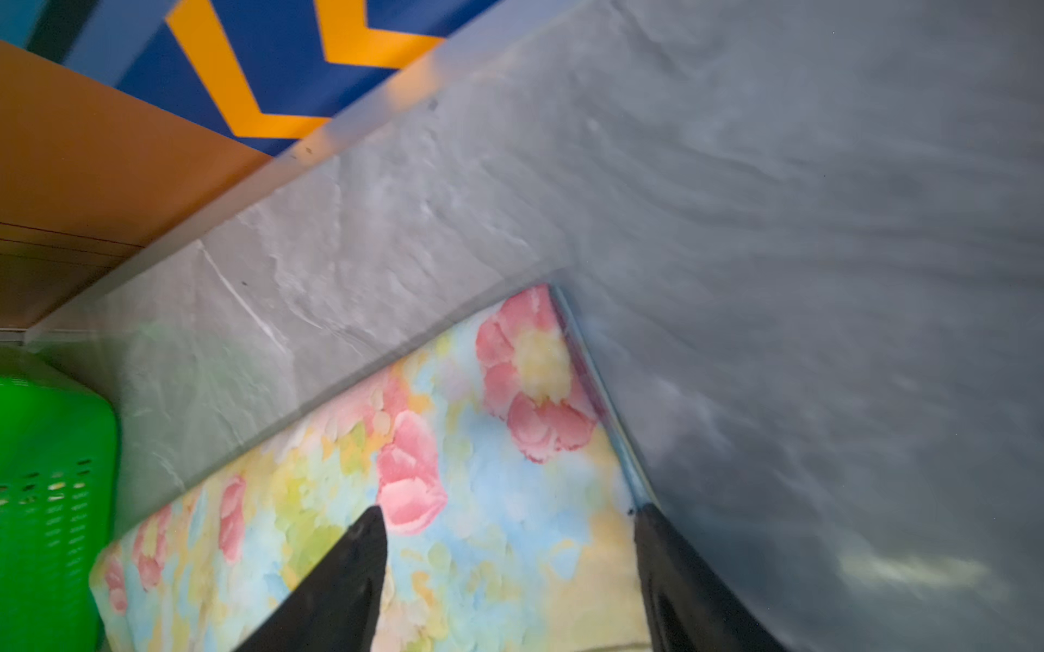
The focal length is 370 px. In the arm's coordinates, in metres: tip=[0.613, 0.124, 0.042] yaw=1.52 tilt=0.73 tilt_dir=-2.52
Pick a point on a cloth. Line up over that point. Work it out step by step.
Cloth: at (469, 440)
Where the gripper would land: (531, 502)
Error right in the picture ≈ -0.022 m
Error up in the picture ≈ 0.014 m
Picture right, in the arm's axes = (cos(yaw), sin(yaw)) = (cos(1.52), sin(1.52)) = (0.051, 0.999)
Picture up, in the arm's axes = (-sin(yaw), cos(yaw)) = (-0.999, 0.051)
Move = error right × picture right + error up × picture up = -0.022 × (0.051, 0.999) + 0.014 × (-0.999, 0.051) = (-0.015, -0.021) m
Target = tip + move = (0.613, 0.124) + (-0.015, -0.021) = (0.598, 0.103) m
Length of the move = √((-0.015)² + (-0.021)²) = 0.026 m
Lined up before the move (within 0.02 m)? 0.026 ≥ 0.02, so no
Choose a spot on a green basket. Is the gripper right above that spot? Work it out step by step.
Green basket: at (81, 433)
Where the gripper would land: (531, 502)
Error right in the picture ≈ -0.336 m
Error up in the picture ≈ -0.011 m (as if seen from straight overhead; perspective puts the point's pixel above the landing spot)
Picture right, in the arm's axes = (cos(yaw), sin(yaw)) = (cos(1.52), sin(1.52)) = (0.051, 0.999)
Picture up, in the arm's axes = (-sin(yaw), cos(yaw)) = (-0.999, 0.051)
Move = error right × picture right + error up × picture up = -0.336 × (0.051, 0.999) + (-0.011) × (-0.999, 0.051) = (-0.006, -0.336) m
Target = tip + move = (0.613, 0.124) + (-0.006, -0.336) = (0.607, -0.212) m
Length of the move = √((-0.006)² + (-0.336)²) = 0.336 m
Lined up (within 0.02 m)? 0.336 ≥ 0.02, so no
